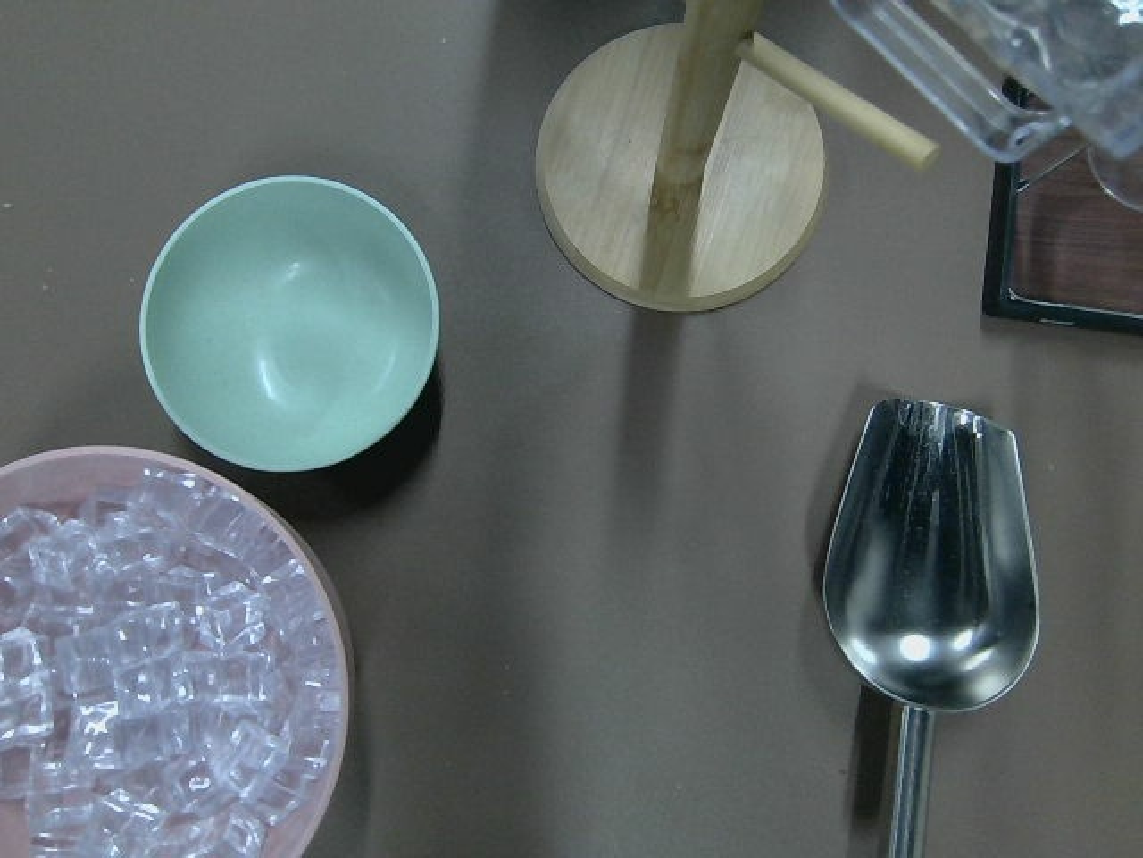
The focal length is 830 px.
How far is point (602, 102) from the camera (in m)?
0.425
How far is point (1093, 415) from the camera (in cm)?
41.7
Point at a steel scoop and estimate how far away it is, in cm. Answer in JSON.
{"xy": [931, 571], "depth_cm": 38.5}
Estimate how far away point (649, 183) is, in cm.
42.1
